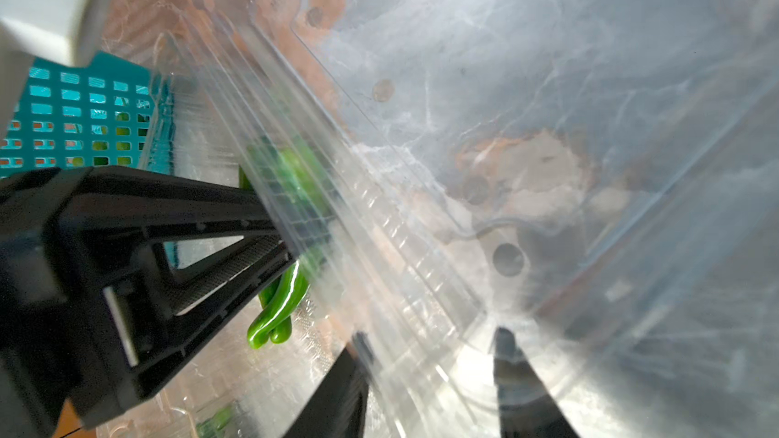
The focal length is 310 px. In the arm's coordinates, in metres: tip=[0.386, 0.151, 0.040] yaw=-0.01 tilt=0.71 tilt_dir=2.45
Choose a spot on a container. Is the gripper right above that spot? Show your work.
Container: pixel (575, 95)
Spot straight below the gripper: (472, 311)
Error right in the picture ≈ 0.034 m
Error up in the picture ≈ 0.073 m
Picture right, in the arm's axes = (cos(yaw), sin(yaw)) = (cos(-0.01), sin(-0.01)) = (1.000, -0.010)
Picture up, in the arm's axes = (-sin(yaw), cos(yaw)) = (0.010, 1.000)
Move = error right × picture right + error up × picture up = 0.034 × (1.000, -0.010) + 0.073 × (0.010, 1.000) = (0.035, 0.073) m
New position = tip + move = (0.386, 0.151) + (0.035, 0.073) = (0.421, 0.224) m
Distance to move = √(0.035² + 0.073²) = 0.081 m
Lined up (within 0.02 m)? 0.081 ≥ 0.02, so no
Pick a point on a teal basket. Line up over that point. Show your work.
Teal basket: pixel (84, 111)
Spot straight below the gripper: (472, 311)
Error right in the picture ≈ -0.281 m
Error up in the picture ≈ 0.084 m
Picture right, in the arm's axes = (cos(yaw), sin(yaw)) = (cos(-0.01), sin(-0.01)) = (1.000, -0.010)
Picture up, in the arm's axes = (-sin(yaw), cos(yaw)) = (0.010, 1.000)
Move = error right × picture right + error up × picture up = -0.281 × (1.000, -0.010) + 0.084 × (0.010, 1.000) = (-0.280, 0.087) m
New position = tip + move = (0.386, 0.151) + (-0.280, 0.087) = (0.106, 0.238) m
Distance to move = √((-0.280)² + 0.087²) = 0.293 m
Lined up already (within 0.02 m)? 0.293 ≥ 0.02, so no
